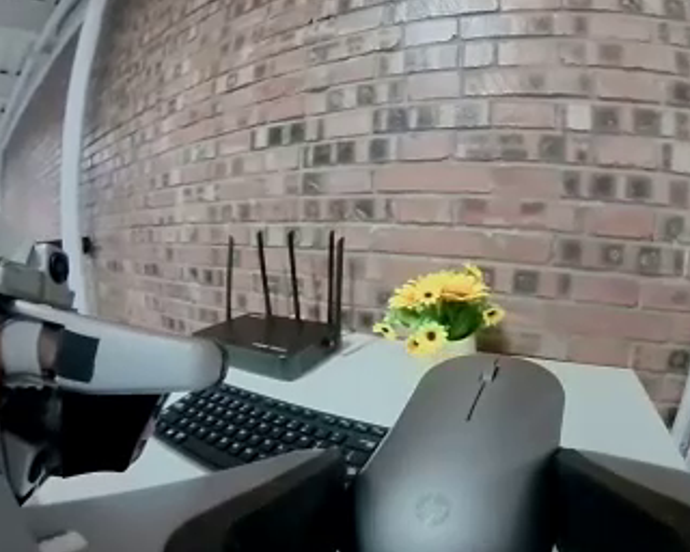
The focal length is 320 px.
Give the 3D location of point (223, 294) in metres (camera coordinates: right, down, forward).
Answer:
(-0.355, 0.050, 0.974)

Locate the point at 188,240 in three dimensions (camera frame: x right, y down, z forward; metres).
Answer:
(-0.490, -0.111, 1.038)

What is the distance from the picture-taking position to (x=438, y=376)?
105mm

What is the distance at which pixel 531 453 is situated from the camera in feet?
0.243

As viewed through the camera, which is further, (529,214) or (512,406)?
(529,214)

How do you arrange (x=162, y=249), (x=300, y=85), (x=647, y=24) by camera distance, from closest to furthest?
1. (x=647, y=24)
2. (x=300, y=85)
3. (x=162, y=249)

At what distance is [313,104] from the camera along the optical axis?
0.722 m

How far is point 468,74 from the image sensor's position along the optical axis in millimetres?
525

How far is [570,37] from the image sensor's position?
412 millimetres

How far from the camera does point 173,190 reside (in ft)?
3.484

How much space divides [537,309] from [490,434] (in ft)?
1.716

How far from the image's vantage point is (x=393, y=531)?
66 mm

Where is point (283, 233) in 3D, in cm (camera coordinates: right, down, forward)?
(-14.9, -10.0, 81.1)

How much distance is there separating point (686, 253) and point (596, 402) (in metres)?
0.309

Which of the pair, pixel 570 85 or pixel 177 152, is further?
pixel 177 152

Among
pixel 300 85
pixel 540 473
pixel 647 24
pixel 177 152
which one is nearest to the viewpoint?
pixel 540 473

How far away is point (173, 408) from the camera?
0.402 m

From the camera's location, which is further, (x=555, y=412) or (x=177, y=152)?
(x=177, y=152)

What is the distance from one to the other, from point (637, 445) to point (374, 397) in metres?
0.355

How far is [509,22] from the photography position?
46.8 cm

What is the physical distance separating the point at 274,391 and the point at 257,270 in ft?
1.465

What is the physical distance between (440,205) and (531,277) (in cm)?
21.5

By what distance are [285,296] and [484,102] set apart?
620 mm
